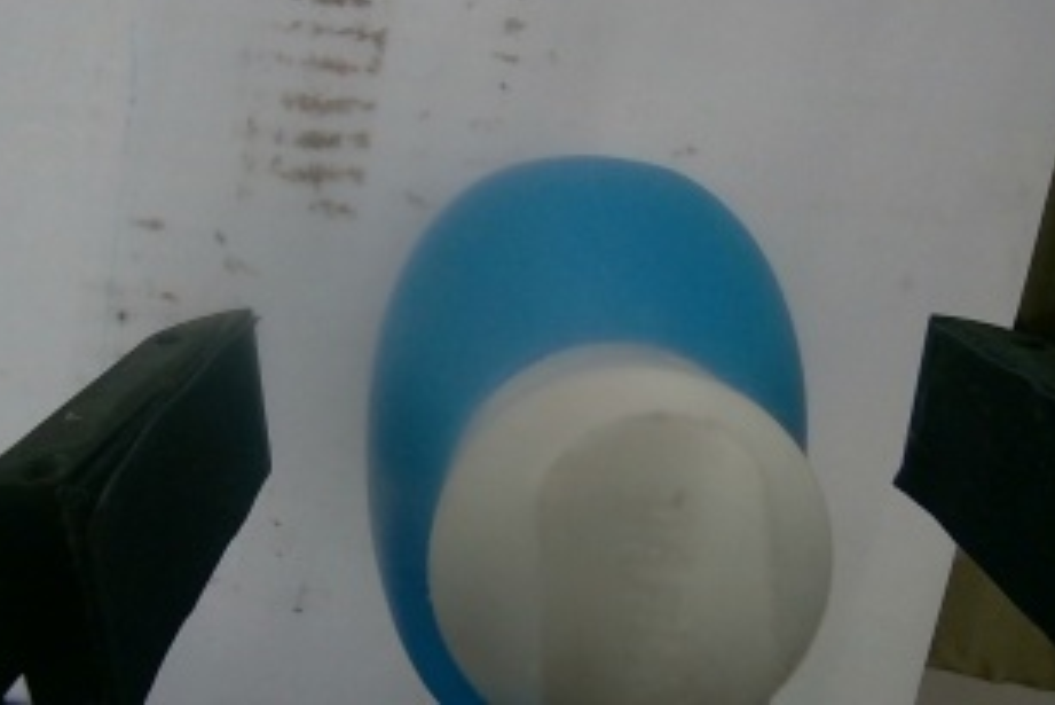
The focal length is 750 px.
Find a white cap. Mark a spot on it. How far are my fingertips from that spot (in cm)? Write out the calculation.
Where the fingertips would meet: pixel (573, 342), depth: about 11.4 cm
White cap: pixel (634, 541), depth: about 4.9 cm
Forward = object depth - fingertip depth = 4.9 - 11.4 = -6.5 cm
Right of the fingertips: about -0.1 cm
Down from the fingertips: about 0.9 cm
Distance = sqrt(forward^2 + right^2 + down^2) = sqrt((-6.5)^2 + (-0.1)^2 + 0.9^2) = 6.6 cm
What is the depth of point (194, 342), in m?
0.09
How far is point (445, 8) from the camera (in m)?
0.23
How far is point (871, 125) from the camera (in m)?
0.24
